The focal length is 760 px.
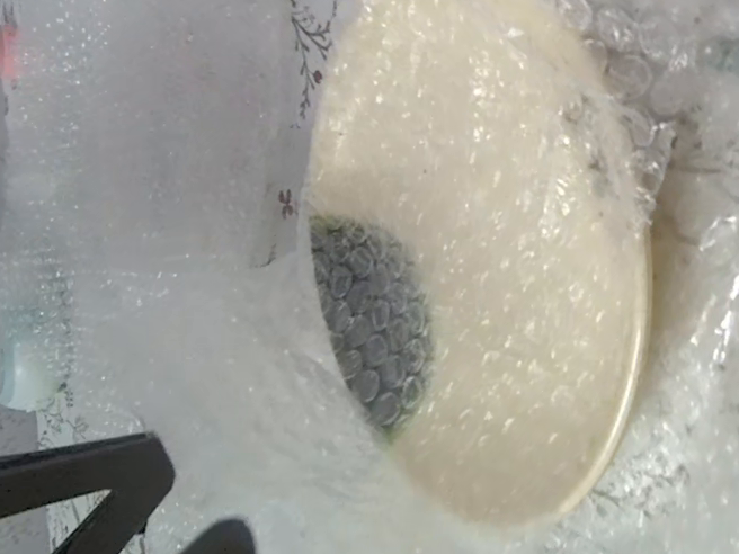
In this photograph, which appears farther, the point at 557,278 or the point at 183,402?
the point at 183,402

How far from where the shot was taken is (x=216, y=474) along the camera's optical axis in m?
0.45

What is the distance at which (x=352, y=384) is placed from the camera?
317 mm

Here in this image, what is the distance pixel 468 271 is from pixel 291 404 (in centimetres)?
14.4

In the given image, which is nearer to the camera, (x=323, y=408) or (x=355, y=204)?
(x=355, y=204)

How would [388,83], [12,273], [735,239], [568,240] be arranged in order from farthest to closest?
[12,273], [388,83], [568,240], [735,239]

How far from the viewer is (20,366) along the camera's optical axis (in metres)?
0.66

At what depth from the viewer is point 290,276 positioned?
0.35m

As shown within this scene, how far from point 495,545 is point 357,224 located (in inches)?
4.59

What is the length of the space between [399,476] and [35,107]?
50.0 centimetres

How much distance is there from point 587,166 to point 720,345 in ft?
0.18

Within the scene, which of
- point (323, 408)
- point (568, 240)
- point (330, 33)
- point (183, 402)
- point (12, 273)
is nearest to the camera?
point (568, 240)

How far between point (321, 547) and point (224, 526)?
26.2cm

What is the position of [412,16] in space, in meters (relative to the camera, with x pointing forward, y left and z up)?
(0.251, -0.014, 0.081)

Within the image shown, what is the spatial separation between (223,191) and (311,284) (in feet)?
0.28

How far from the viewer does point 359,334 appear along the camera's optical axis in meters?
0.31

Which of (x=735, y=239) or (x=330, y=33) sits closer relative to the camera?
(x=735, y=239)

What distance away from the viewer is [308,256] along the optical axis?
1.107ft

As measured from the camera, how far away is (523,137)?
0.21 meters

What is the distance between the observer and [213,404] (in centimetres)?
44.1

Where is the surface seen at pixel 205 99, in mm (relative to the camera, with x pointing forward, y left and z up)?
(405, 76, 83)

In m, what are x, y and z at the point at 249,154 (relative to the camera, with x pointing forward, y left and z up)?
(0.371, 0.051, 0.054)

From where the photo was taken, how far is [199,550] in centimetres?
10.2
